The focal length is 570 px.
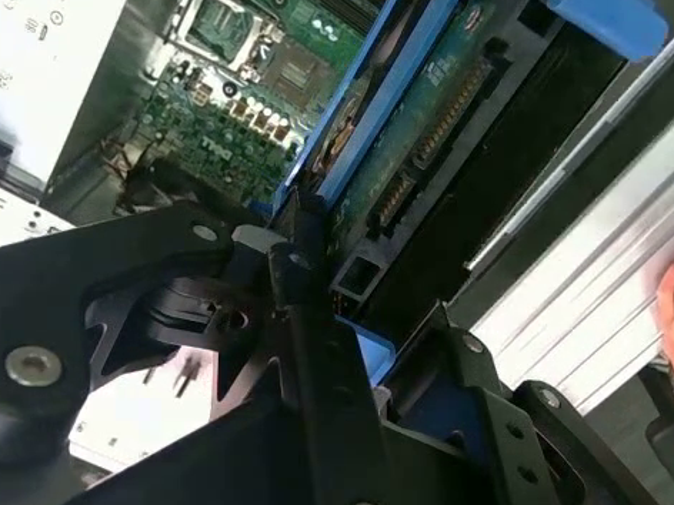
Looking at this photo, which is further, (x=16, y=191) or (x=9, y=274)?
(x=16, y=191)

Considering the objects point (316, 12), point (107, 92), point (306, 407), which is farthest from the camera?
point (316, 12)

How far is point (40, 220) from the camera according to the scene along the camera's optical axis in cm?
32.0

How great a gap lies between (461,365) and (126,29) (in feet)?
0.92

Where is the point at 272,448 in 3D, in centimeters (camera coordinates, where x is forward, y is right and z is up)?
(7.5, -0.9, -2.6)

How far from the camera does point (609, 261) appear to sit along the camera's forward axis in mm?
530

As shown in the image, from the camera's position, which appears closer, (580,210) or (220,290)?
(220,290)

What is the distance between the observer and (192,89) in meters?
0.44

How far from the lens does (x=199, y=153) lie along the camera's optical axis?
1.513ft

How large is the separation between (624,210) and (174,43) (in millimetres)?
399

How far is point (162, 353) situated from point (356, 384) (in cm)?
4.1

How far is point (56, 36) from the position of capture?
0.29 metres

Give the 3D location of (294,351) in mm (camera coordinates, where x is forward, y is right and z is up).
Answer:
(85, -6, -15)

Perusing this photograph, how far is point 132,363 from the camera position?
0.10m

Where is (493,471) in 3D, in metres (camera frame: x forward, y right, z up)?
(0.081, 0.023, -0.032)

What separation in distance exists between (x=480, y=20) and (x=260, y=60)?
33.9 centimetres

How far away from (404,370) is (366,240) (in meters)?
0.03

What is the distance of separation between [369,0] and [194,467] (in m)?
0.39

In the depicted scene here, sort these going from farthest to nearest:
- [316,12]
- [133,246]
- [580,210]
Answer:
[316,12], [580,210], [133,246]

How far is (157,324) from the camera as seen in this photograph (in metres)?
0.10

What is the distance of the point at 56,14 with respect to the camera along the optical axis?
0.28 meters

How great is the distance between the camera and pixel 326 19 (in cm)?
41.6

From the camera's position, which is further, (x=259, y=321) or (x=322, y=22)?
(x=322, y=22)
